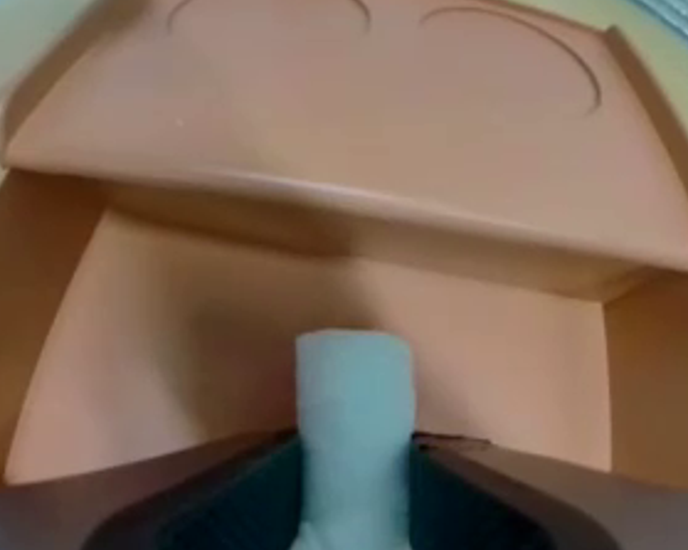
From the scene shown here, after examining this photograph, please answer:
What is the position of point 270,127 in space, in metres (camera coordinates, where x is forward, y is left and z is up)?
(0.104, 0.022, 0.044)

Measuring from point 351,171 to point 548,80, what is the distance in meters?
0.102

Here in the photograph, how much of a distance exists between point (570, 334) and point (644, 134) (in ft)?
0.299

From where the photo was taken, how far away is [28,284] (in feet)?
0.374

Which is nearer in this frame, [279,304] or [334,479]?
[334,479]

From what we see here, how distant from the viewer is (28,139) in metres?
0.093

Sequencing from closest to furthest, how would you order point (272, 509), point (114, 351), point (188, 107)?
point (272, 509) → point (188, 107) → point (114, 351)

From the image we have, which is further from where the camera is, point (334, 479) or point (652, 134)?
point (652, 134)

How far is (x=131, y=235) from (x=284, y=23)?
4.36 inches

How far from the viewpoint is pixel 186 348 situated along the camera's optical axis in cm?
13.3

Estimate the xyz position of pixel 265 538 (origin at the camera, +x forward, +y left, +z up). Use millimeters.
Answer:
(80, 19, -65)

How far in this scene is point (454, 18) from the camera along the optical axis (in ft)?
0.471

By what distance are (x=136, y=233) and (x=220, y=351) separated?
0.220 feet

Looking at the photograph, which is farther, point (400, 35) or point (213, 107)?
point (400, 35)

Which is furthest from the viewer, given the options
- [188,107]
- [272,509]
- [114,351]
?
[114,351]

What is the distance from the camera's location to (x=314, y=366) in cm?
10.6

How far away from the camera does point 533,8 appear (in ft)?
0.492

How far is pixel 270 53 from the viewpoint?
120 millimetres

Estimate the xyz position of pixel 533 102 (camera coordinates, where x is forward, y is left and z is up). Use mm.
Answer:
(121, -71, 64)

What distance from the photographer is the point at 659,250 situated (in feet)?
0.321

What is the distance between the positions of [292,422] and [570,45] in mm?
209

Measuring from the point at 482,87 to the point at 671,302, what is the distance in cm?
10.9

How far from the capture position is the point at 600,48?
0.486 ft
